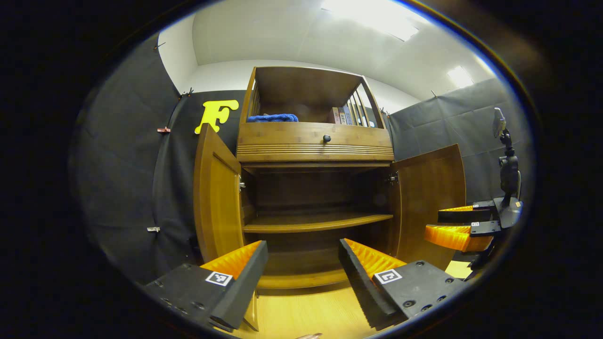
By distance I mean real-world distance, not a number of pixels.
As the crow flies, the spot at [350, 114] to the spot at [418, 134] is 84 cm.
As the crow flies, the spot at [324, 89] to the spot at [290, 121] is 51 cm.
As the crow flies, the spot at [246, 192] to the spot at [221, 183] is 28 cm.
The spot at [350, 114] is at a depth of 86 cm.
Depth-wise, of the spot at [251, 98] and the spot at [221, 183], the nearer is the spot at [221, 183].
In this image, the depth of the spot at [246, 192] is roughly 53 cm.
The camera sees the spot at [290, 121] at a depth of 56 cm.
